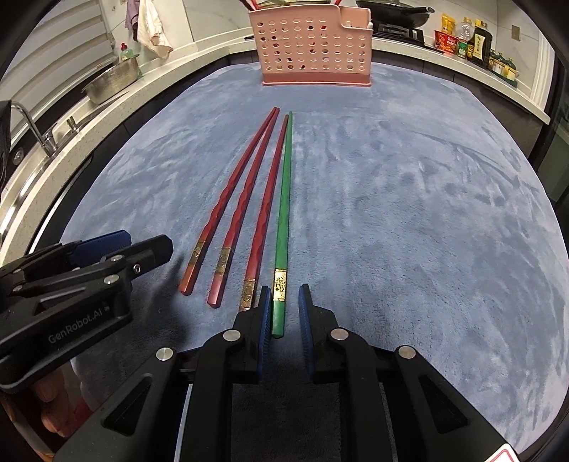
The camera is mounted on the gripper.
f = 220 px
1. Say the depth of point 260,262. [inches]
Maybe 5.4 inches.
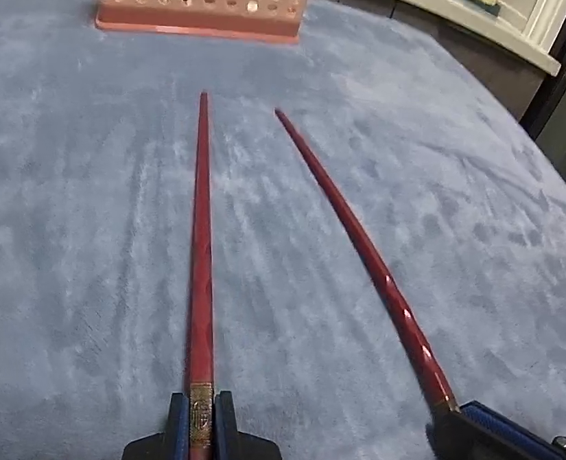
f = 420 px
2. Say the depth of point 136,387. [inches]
Maybe 5.1 inches.
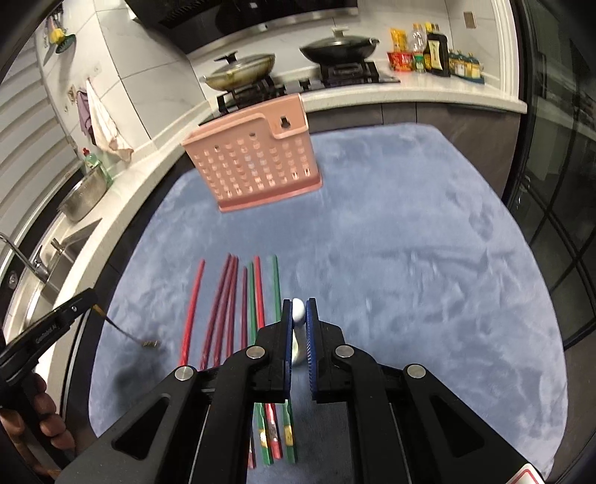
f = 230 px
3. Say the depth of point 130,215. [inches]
Maybe 18.2 inches.
